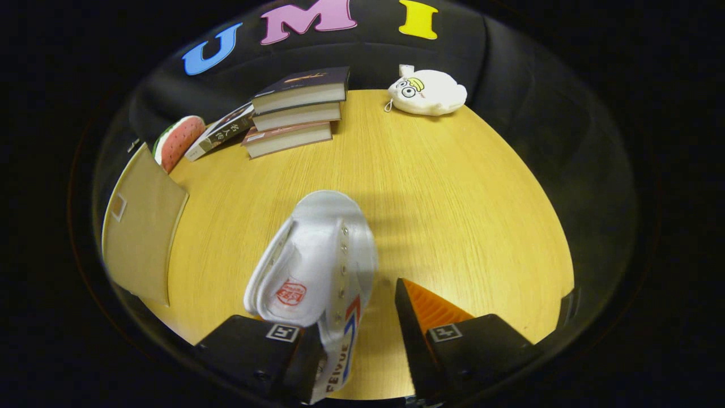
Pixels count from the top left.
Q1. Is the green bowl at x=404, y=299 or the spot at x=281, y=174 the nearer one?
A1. I can't see the green bowl here.

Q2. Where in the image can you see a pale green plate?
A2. I don't see a pale green plate.

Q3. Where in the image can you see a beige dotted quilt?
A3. This image doesn't seem to have a beige dotted quilt in it.

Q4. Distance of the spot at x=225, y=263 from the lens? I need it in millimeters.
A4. 183 millimeters

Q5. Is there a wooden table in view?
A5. yep

